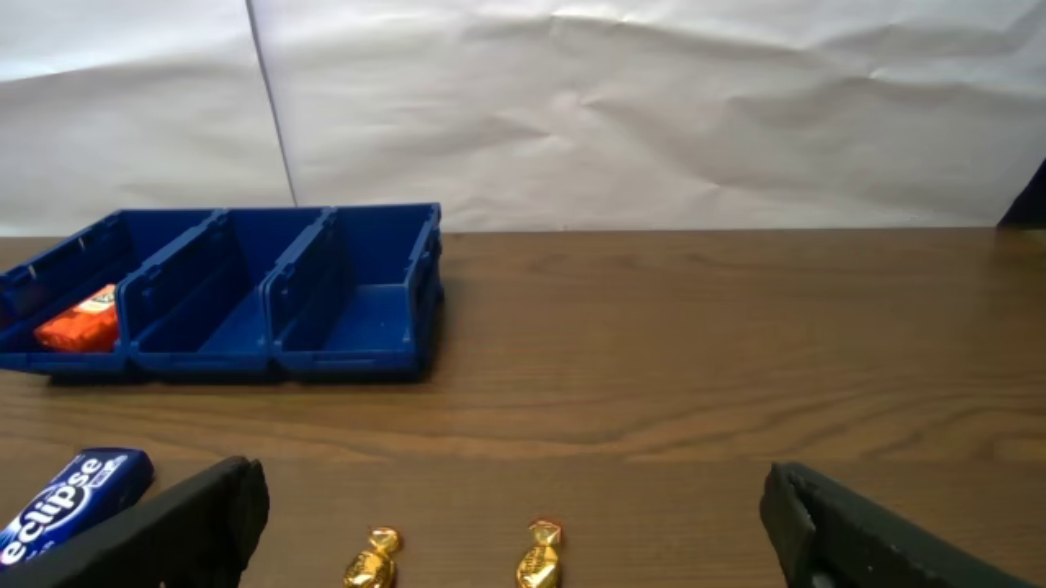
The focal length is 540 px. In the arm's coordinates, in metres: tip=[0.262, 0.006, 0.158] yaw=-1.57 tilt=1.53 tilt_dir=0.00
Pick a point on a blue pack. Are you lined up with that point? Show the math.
Blue pack: at (103, 481)
Where the gripper would land if lowered vertically: below the image
Offset right in the image ≈ -0.229 m
Offset up in the image ≈ 0.121 m
Image right, in the arm's axes = (cos(yaw), sin(yaw)) = (cos(-1.57), sin(-1.57)) = (0.001, -1.000)
Image up, in the arm's axes = (-sin(yaw), cos(yaw)) = (1.000, 0.001)
Move = offset right * image right + offset up * image up = -0.229 * (0.001, -1.000) + 0.121 * (1.000, 0.001) = (0.121, 0.229) m
Goal = tip + move = (0.262, 0.006) + (0.121, 0.229) = (0.383, 0.235) m
Length of the move = sqrt(0.121^2 + 0.229^2) = 0.259 m
Lined up (within 0.02 m)? 0.259 >= 0.02, so no
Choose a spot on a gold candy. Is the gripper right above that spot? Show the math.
Gold candy: at (540, 565)
Where the gripper would land if lowered vertically: below the image
Offset right in the image ≈ 0.003 m
Offset up in the image ≈ 0.088 m
Image right, in the arm's axes = (cos(yaw), sin(yaw)) = (cos(-1.57), sin(-1.57)) = (0.001, -1.000)
Image up, in the arm's axes = (-sin(yaw), cos(yaw)) = (1.000, 0.001)
Move = offset right * image right + offset up * image up = 0.003 * (0.001, -1.000) + 0.088 * (1.000, 0.001) = (0.088, -0.003) m
Goal = tip + move = (0.262, 0.006) + (0.088, -0.003) = (0.350, 0.003) m
Length of the move = sqrt(0.088^2 + (-0.003)^2) = 0.088 m
Lined up (within 0.02 m)? 0.088 >= 0.02, so no
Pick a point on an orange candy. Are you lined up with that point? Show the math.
Orange candy: at (82, 332)
Where the gripper would land if lowered vertically: below the image
Offset right in the image ≈ -0.325 m
Offset up in the image ≈ 0.244 m
Image right, in the arm's axes = (cos(yaw), sin(yaw)) = (cos(-1.57), sin(-1.57)) = (0.001, -1.000)
Image up, in the arm's axes = (-sin(yaw), cos(yaw)) = (1.000, 0.001)
Move = offset right * image right + offset up * image up = -0.325 * (0.001, -1.000) + 0.244 * (1.000, 0.001) = (0.244, 0.325) m
Goal = tip + move = (0.262, 0.006) + (0.244, 0.325) = (0.506, 0.331) m
Length of the move = sqrt(0.244^2 + 0.325^2) = 0.406 m
Lined up (within 0.02 m)? 0.406 >= 0.02, so no
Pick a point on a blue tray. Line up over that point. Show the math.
Blue tray: at (263, 288)
Where the gripper would land if lowered vertically: below the image
Offset right in the image ≈ -0.179 m
Offset up in the image ≈ 0.240 m
Image right, in the arm's axes = (cos(yaw), sin(yaw)) = (cos(-1.57), sin(-1.57)) = (0.001, -1.000)
Image up, in the arm's axes = (-sin(yaw), cos(yaw)) = (1.000, 0.001)
Move = offset right * image right + offset up * image up = -0.179 * (0.001, -1.000) + 0.240 * (1.000, 0.001) = (0.240, 0.179) m
Goal = tip + move = (0.262, 0.006) + (0.240, 0.179) = (0.502, 0.185) m
Length of the move = sqrt(0.240^2 + 0.179^2) = 0.299 m
Lined up before moving (within 0.02 m)? 0.299 >= 0.02, so no
